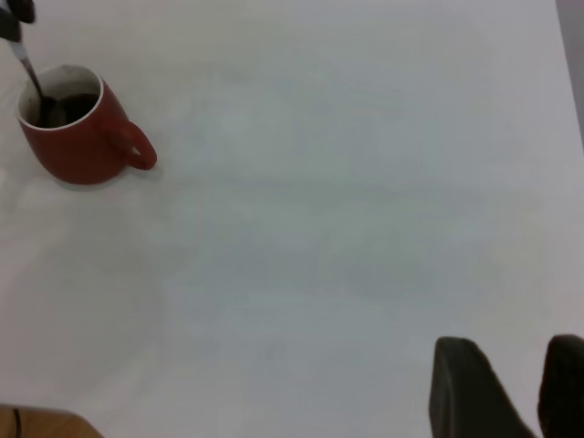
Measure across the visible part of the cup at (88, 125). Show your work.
Real size: about 9.9 cm
Opposite edges: (40, 162), (119, 103)
Size in the image = sqrt((119 - 40)^2 + (162 - 103)^2) = 99 px
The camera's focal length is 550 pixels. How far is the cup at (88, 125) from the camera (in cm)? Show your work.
Depth = focal length * real size / size in the image = 550 * 9.9 / 99 = 55.0 cm
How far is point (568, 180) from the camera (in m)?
0.57
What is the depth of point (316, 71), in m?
0.65
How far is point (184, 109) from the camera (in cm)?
62.4
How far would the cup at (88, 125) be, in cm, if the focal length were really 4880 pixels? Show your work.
Depth = focal length * real size / size in the image = 4880 * 9.9 / 99 = 488.0 cm
